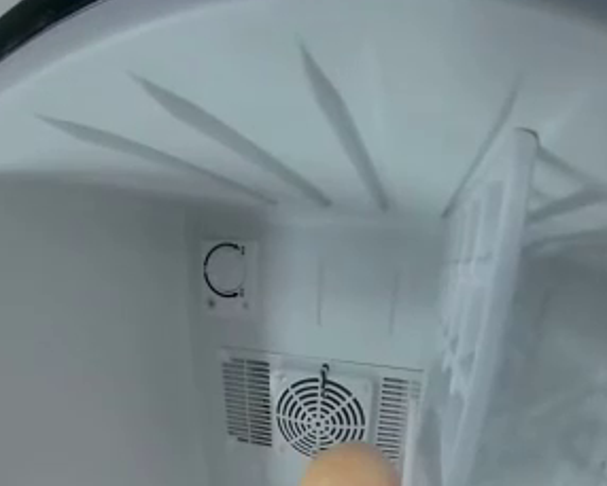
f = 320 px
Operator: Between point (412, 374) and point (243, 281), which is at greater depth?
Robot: Point (243, 281).
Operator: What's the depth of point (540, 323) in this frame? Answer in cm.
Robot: 19.7cm.
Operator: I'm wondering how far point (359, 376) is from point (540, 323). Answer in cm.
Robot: 15.4cm.
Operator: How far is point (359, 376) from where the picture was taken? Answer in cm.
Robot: 24.2cm.
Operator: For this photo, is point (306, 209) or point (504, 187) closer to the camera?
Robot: Point (504, 187).
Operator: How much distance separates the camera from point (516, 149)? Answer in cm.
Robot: 7.0cm.
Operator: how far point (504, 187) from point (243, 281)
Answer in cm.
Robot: 23.0cm.
